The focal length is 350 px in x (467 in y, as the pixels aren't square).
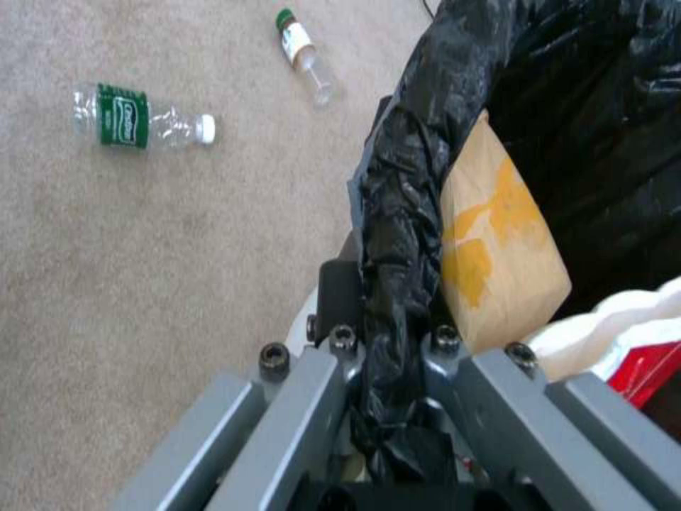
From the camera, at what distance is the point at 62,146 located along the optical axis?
0.452 meters

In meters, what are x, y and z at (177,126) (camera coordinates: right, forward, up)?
(-0.240, 0.512, 0.142)

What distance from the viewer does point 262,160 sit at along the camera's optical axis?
598 mm

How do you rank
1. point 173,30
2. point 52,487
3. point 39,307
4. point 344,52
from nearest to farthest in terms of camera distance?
point 52,487, point 39,307, point 173,30, point 344,52

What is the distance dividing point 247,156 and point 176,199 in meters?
0.135

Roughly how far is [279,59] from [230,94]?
14.8cm

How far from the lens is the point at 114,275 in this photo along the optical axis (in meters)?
0.428

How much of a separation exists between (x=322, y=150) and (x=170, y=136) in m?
0.271

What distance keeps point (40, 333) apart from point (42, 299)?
3.1 centimetres

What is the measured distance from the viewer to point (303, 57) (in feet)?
2.308

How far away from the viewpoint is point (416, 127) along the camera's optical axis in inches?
4.33

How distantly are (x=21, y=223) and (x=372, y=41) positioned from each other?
0.777 m

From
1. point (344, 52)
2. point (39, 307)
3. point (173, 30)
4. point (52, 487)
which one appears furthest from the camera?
point (344, 52)

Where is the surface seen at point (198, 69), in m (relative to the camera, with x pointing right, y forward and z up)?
(-0.246, 0.605, 0.244)

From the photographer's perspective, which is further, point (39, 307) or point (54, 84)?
point (54, 84)

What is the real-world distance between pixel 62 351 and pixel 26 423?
58mm

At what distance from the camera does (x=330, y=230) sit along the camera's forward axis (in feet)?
1.995

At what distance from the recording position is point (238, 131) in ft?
1.955

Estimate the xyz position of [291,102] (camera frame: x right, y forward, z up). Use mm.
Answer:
(-95, 680, 224)

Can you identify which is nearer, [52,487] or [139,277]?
[52,487]

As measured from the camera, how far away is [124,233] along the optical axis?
17.77 inches

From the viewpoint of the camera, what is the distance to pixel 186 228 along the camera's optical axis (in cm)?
49.3

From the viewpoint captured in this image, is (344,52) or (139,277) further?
(344,52)
